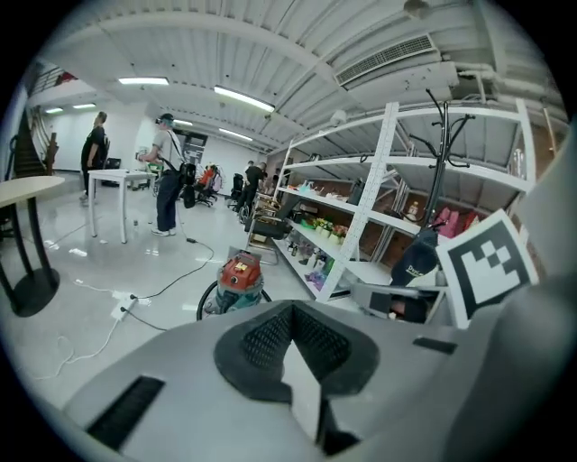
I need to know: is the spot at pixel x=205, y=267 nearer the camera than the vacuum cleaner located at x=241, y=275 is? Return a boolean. False
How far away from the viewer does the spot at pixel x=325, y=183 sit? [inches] 95.1 in.
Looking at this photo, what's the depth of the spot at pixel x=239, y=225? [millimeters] 3011 mm.
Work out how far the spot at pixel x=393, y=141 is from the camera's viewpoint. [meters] 1.096 m.
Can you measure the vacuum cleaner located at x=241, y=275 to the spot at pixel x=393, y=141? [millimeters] 1897 mm.
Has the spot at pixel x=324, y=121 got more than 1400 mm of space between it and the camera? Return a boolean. True
